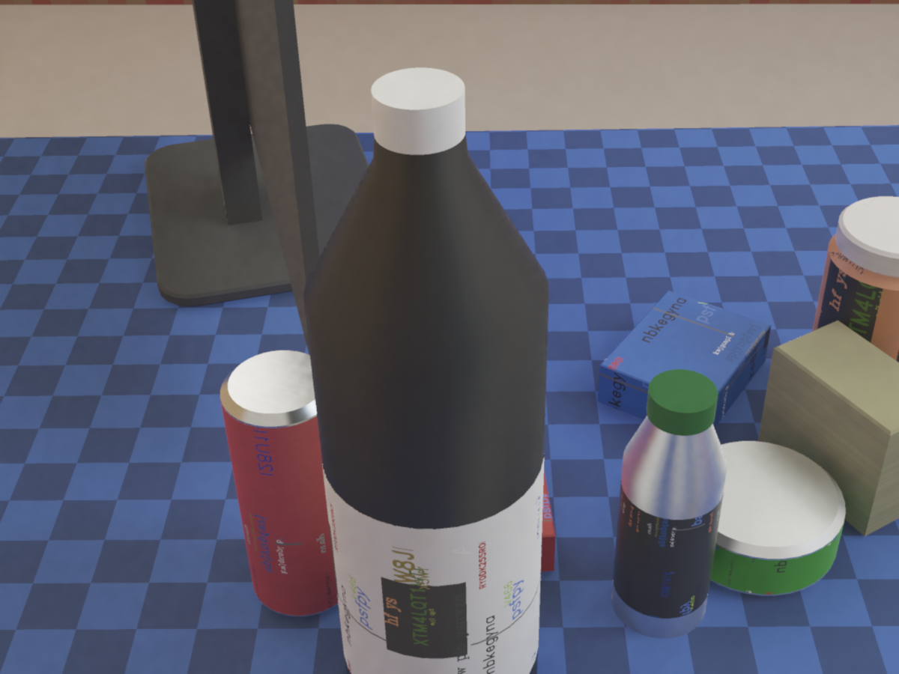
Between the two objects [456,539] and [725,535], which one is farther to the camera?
[725,535]

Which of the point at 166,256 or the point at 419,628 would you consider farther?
the point at 166,256

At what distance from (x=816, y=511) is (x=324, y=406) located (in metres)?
0.30

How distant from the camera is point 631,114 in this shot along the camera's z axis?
9.224 ft

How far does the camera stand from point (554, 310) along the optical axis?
82.9 cm

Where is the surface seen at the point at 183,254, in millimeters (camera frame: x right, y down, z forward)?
(-186, -58, 875)

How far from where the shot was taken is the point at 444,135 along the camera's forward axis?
39.7 cm

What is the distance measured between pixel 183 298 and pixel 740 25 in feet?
8.66

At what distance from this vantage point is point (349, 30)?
3217mm

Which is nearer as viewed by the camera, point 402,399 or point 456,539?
point 402,399

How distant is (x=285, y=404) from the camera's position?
55.1 cm

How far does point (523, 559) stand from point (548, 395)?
0.890 feet

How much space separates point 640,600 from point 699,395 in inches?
4.62

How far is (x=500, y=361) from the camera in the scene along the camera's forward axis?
42.3cm

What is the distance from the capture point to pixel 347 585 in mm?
507

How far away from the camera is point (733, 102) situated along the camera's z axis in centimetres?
284.9

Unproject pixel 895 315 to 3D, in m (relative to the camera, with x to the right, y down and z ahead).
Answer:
(0.240, -0.011, 0.672)
